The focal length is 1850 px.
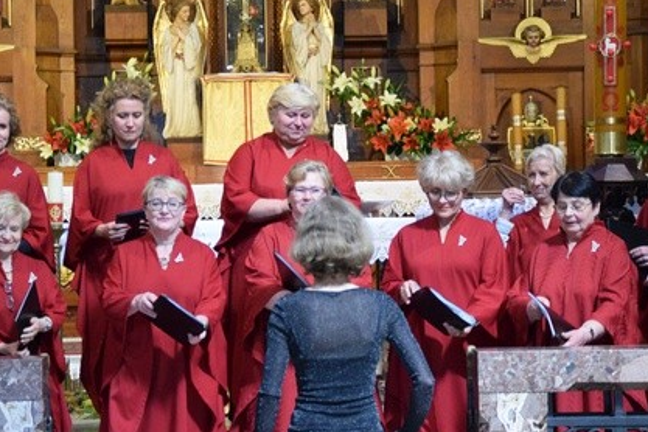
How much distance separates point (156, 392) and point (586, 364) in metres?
1.65

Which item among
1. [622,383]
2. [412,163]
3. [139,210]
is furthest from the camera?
[412,163]

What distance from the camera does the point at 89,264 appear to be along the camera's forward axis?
23.3 feet

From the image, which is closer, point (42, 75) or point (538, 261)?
point (538, 261)

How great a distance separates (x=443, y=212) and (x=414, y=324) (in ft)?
1.39

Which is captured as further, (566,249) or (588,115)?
(588,115)

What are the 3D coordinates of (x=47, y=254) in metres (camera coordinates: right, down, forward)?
(-1.07, 0.15, 7.10)

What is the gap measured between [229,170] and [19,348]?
1072mm

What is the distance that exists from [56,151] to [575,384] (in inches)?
228

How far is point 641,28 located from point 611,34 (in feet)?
12.7

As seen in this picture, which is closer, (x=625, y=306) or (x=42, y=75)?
(x=625, y=306)

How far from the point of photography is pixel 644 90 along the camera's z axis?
11973 millimetres

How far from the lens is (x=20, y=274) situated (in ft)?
21.8

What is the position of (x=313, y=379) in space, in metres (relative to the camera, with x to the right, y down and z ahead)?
(-0.03, 0.42, 4.75)

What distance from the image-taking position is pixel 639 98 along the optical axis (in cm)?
1186

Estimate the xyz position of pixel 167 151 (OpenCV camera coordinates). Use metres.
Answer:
(-0.62, -0.25, 7.23)

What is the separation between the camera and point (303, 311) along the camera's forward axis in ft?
15.6

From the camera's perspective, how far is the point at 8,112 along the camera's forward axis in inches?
280

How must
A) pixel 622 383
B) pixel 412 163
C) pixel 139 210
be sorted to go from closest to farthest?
pixel 622 383 → pixel 139 210 → pixel 412 163

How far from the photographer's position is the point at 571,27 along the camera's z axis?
12.0 m

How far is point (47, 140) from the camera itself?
11015 millimetres

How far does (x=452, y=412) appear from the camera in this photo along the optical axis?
21.9 feet

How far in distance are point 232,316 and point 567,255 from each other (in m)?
1.28
